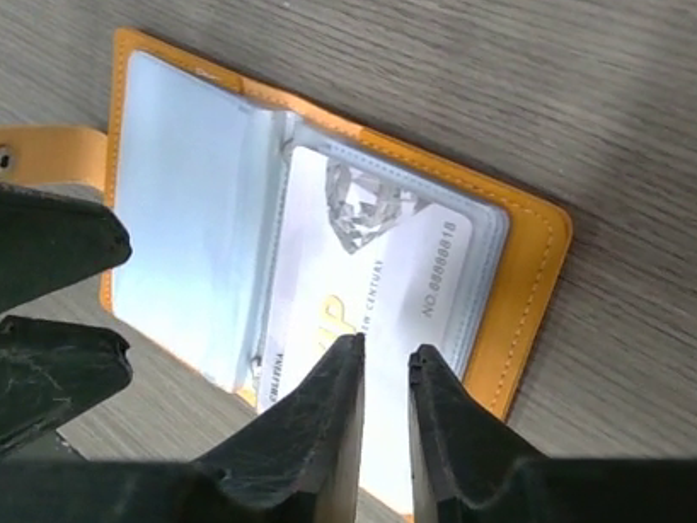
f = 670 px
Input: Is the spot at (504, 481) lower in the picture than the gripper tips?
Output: Yes.
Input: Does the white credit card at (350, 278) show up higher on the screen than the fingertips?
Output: Yes.
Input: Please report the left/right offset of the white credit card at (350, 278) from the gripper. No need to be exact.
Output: 0.01 m to the left.
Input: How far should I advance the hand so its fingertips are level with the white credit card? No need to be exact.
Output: 0.03 m.
